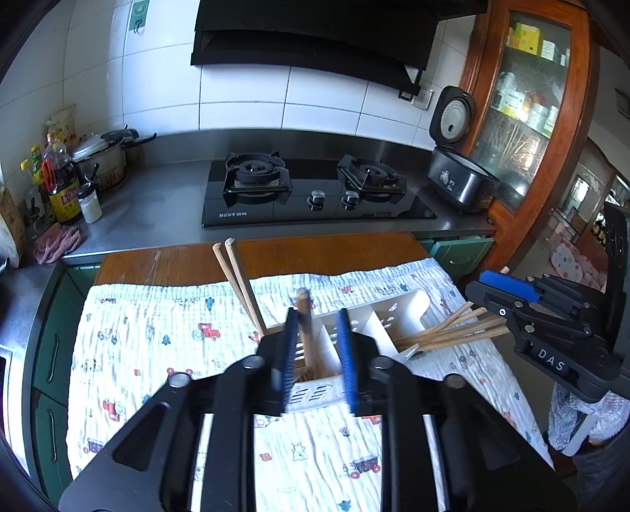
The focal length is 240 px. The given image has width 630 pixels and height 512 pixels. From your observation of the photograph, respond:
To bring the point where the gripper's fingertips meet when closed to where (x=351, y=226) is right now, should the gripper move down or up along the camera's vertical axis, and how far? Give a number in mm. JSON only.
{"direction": "up", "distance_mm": 110}

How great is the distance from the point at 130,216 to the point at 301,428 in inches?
25.75

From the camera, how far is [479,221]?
34.45 inches

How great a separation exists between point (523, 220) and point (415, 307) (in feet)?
2.975

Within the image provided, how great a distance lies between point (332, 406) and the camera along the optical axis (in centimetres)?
28.6

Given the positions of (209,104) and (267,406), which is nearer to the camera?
(267,406)

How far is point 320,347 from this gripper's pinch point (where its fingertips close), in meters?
0.128

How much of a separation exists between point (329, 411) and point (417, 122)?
48.05 inches

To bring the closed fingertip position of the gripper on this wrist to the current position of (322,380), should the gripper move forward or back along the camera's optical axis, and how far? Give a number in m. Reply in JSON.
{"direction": "forward", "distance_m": 0.055}

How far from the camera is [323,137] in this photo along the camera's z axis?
92.9 cm

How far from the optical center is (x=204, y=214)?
1.868ft

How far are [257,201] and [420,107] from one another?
0.911m

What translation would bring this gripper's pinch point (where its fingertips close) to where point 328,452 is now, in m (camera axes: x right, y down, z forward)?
(0.014, 0.215, 0.102)

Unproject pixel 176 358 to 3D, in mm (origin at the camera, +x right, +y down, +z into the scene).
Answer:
(-208, 153, 291)

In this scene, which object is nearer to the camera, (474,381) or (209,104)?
(474,381)

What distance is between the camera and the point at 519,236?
77.3 cm

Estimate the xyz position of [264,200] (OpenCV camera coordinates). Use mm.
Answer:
(-152, -152, 663)

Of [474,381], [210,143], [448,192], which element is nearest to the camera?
[474,381]

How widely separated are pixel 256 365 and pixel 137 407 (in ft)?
1.038

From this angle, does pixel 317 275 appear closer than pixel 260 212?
Yes

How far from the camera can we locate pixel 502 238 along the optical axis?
859mm

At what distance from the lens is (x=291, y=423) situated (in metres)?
0.259

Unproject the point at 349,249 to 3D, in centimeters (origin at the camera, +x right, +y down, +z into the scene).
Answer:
(7.0, -1.1, 54.7)

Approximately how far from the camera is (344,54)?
667mm

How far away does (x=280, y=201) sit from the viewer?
26.63 inches

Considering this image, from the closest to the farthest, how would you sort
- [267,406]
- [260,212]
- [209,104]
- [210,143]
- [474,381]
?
1. [267,406]
2. [474,381]
3. [260,212]
4. [209,104]
5. [210,143]

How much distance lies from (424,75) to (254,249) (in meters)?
1.084
